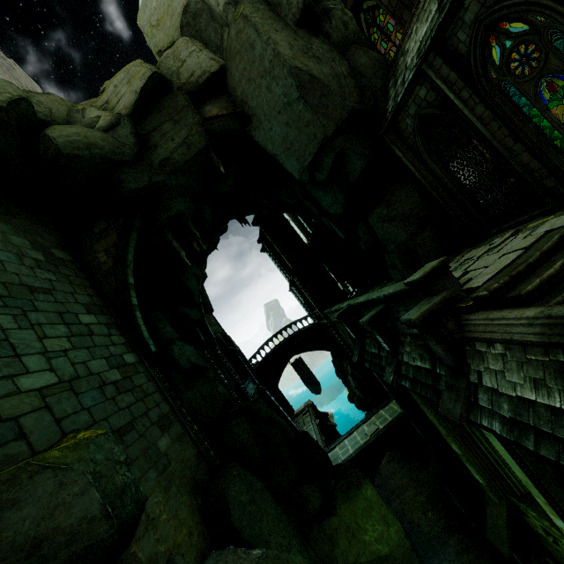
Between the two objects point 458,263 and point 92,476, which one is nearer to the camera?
point 92,476

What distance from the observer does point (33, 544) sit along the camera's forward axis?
3395 millimetres

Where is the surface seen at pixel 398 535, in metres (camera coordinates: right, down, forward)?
(4.59, 9.95, 11.08)

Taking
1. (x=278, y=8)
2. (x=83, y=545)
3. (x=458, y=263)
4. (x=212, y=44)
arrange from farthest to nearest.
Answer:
1. (x=212, y=44)
2. (x=278, y=8)
3. (x=458, y=263)
4. (x=83, y=545)

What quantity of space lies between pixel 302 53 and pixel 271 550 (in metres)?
16.6

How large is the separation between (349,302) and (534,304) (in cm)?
1066

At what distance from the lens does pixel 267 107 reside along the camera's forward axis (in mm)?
12047

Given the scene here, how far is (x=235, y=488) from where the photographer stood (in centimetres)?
905

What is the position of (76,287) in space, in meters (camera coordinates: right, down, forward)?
(-7.47, 0.21, 10.24)

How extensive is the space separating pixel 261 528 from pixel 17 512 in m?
7.68

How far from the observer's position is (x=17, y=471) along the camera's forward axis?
3.76 metres

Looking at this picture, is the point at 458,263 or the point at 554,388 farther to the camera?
the point at 458,263

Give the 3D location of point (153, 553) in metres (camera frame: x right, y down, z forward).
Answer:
(-2.81, 5.96, 6.18)

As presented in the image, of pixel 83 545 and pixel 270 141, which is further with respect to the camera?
pixel 270 141

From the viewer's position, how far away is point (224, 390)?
17.2 m

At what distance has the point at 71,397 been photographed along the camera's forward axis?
6941 millimetres

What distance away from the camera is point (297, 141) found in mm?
12234

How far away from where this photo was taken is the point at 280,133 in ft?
40.8

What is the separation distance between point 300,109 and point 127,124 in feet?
23.7

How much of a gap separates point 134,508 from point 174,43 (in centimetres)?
1803

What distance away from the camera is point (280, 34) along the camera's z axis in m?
10.9

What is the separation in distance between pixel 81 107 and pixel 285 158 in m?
9.39

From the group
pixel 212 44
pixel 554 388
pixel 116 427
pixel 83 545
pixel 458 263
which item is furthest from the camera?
pixel 212 44
